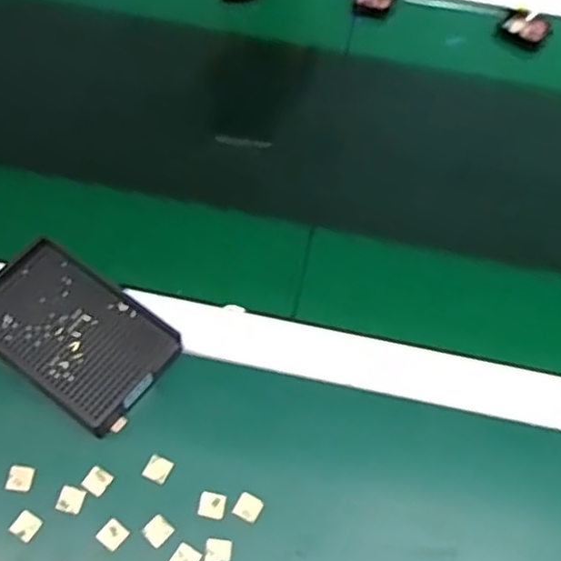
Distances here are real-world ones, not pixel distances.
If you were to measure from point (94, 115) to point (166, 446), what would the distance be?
0.785 m

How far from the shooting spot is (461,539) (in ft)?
1.431

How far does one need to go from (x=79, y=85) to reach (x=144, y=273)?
492 mm

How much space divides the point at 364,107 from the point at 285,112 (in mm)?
138

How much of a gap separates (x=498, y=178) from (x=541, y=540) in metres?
0.967

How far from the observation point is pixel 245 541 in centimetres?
42.4

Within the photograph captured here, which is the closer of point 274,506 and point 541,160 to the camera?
point 274,506

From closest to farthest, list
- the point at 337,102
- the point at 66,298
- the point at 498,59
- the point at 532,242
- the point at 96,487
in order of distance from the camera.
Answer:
the point at 96,487 → the point at 66,298 → the point at 498,59 → the point at 337,102 → the point at 532,242

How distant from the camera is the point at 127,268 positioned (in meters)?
0.737

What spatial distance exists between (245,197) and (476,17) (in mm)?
564

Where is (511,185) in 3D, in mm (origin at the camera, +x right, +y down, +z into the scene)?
(413, -167, 1319)

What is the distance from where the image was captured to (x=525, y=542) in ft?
1.437

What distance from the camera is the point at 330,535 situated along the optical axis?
1.418ft

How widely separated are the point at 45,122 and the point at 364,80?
52.8 cm

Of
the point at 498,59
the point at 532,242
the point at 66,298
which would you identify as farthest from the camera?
the point at 532,242

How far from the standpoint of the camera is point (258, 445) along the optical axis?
1.492 feet

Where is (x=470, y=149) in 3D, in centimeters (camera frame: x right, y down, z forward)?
(33.0, -22.5, 128.5)

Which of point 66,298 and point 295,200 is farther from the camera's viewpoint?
point 295,200

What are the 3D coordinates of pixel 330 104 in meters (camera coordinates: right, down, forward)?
(0.079, -0.291, 1.206)

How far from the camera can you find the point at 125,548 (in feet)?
1.351

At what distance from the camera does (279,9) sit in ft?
2.382

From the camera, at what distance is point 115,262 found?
733mm

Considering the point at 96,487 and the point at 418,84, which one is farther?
the point at 418,84
